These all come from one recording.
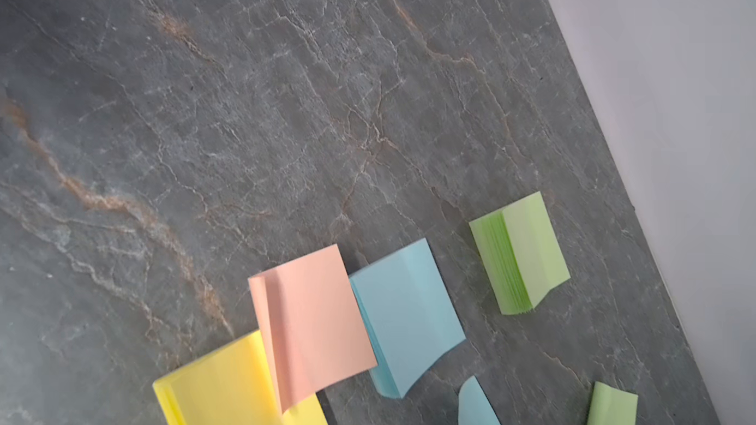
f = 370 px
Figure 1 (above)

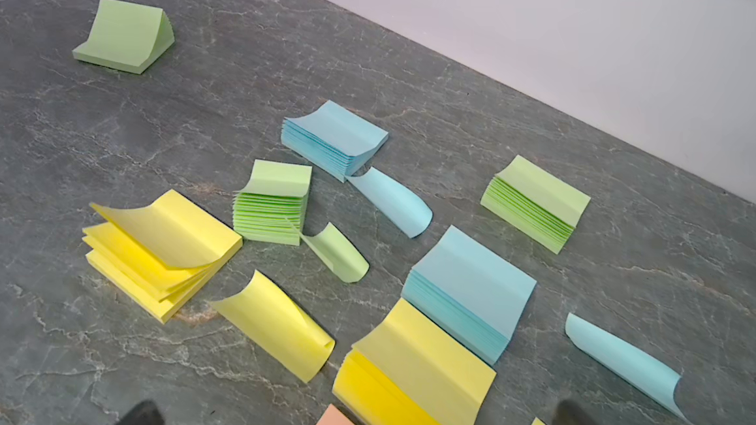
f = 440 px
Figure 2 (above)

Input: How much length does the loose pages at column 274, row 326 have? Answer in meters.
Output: 0.077 metres.
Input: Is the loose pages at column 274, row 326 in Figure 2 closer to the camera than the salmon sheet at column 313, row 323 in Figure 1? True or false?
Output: False.
